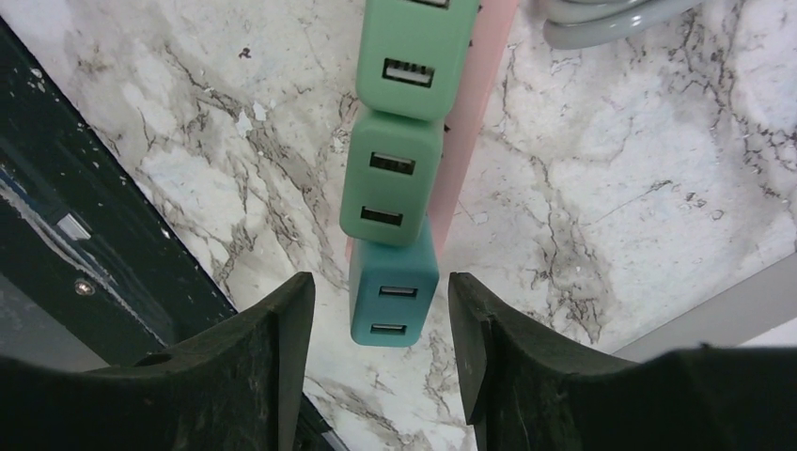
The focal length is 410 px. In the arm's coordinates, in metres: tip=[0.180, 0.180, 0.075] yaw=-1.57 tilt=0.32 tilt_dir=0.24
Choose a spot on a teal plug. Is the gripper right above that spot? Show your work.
Teal plug: pixel (394, 274)
Going straight down, the gripper lands at: (382, 278)
Offset right in the picture ≈ 0.006 m
Offset up in the picture ≈ 0.015 m
Picture right, in the arm's axes = (cos(yaw), sin(yaw)) = (cos(-1.57), sin(-1.57)) = (0.001, -1.000)
Picture up, in the arm's axes = (-sin(yaw), cos(yaw)) = (1.000, 0.001)
Move = offset right × picture right + offset up × picture up = 0.006 × (0.001, -1.000) + 0.015 × (1.000, 0.001) = (0.015, -0.006) m
Goal = tip + move = (0.180, 0.180) + (0.015, -0.006) = (0.195, 0.174) m
Distance to move = √(0.015² + (-0.006)²) = 0.016 m
Lined up (within 0.02 m)? 0.016 < 0.02, so yes
